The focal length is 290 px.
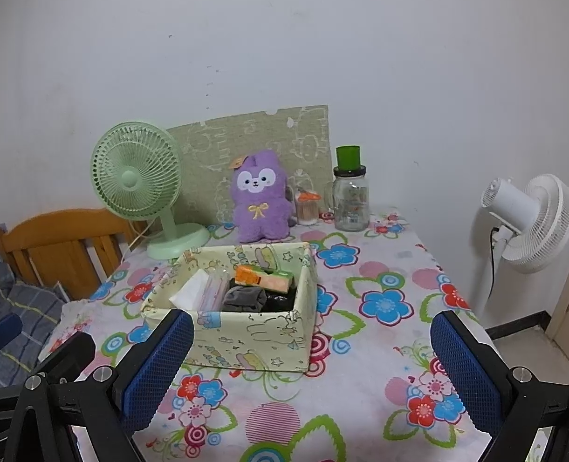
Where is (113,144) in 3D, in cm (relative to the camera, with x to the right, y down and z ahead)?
(-35.2, -17.3, 49.0)

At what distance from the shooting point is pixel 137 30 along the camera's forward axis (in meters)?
0.570

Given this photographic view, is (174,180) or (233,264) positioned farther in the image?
(174,180)

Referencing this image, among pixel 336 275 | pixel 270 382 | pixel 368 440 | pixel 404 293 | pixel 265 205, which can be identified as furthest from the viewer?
pixel 265 205

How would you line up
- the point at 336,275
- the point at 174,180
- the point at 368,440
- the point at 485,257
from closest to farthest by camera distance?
the point at 368,440
the point at 336,275
the point at 174,180
the point at 485,257

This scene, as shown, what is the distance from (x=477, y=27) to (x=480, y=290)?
89.1cm

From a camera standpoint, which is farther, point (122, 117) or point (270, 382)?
point (122, 117)

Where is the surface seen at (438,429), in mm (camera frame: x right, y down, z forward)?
(146, 198, 203)

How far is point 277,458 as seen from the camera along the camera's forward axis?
0.213m

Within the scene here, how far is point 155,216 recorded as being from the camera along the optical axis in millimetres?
586

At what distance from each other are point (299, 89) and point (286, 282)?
498 mm

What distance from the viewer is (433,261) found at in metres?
0.473

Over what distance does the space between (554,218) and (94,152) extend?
1.040 meters

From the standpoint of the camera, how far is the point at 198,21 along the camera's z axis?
56.9cm

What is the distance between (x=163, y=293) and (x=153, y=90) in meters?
0.579

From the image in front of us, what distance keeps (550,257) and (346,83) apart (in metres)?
0.672

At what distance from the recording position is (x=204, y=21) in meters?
0.568

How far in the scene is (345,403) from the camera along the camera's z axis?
261mm

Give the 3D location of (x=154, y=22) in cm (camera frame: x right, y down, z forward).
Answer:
(-36.5, -55.5, 56.3)

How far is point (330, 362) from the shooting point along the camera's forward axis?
319mm

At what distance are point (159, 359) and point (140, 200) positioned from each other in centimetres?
53.6

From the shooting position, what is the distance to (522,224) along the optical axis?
550 millimetres

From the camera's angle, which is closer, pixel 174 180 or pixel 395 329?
pixel 395 329
